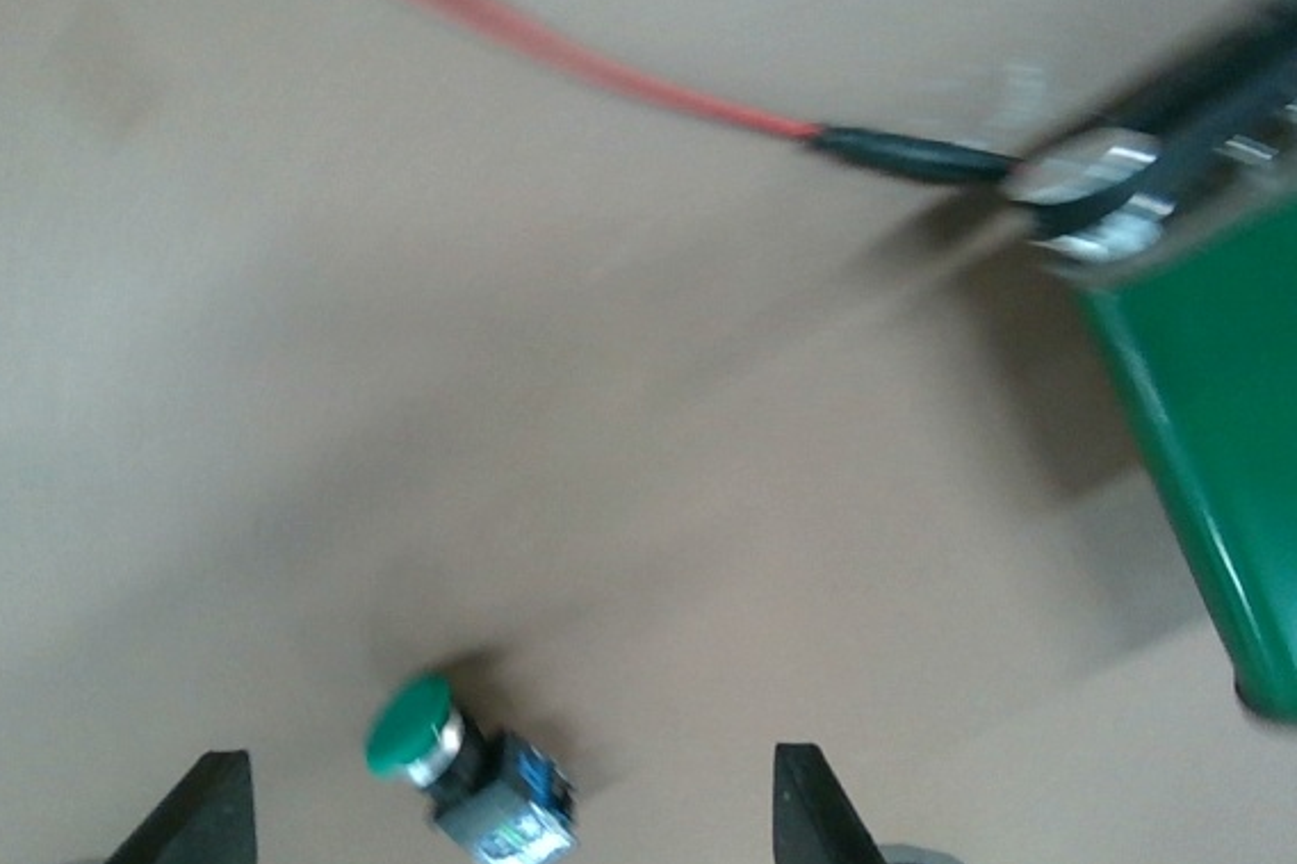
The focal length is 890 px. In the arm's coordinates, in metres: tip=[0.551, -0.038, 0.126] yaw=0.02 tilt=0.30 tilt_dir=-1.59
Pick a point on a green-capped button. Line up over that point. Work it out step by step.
Green-capped button: at (472, 773)
Where the gripper would land: (546, 465)
Gap right in the picture ≈ -0.028 m
Gap up in the picture ≈ -0.106 m
Picture right, in the arm's axes = (cos(yaw), sin(yaw)) = (cos(0.02), sin(0.02)) = (1.000, 0.020)
Picture up, in the arm's axes = (-sin(yaw), cos(yaw)) = (-0.020, 1.000)
Move = gap right · picture right + gap up · picture up = -0.028 · (1.000, 0.020) + (-0.106) · (-0.020, 1.000) = (-0.026, -0.107) m
Target = tip + move = (0.551, -0.038) + (-0.026, -0.107) = (0.525, -0.145) m
Distance to move = √((-0.026)² + (-0.107)²) = 0.110 m
Lined up before moving (within 0.02 m)? 0.110 ≥ 0.02, so no
